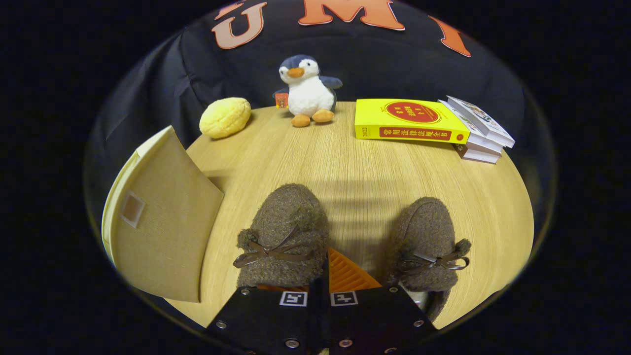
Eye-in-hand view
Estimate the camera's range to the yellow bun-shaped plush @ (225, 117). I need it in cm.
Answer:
36.0
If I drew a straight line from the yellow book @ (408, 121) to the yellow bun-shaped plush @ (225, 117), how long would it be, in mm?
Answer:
462
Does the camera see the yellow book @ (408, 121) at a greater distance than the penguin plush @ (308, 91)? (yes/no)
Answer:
No.
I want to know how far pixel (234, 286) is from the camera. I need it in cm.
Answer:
16.2
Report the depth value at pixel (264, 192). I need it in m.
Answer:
0.278
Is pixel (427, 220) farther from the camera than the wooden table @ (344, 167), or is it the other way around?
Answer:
wooden table @ (344, 167)
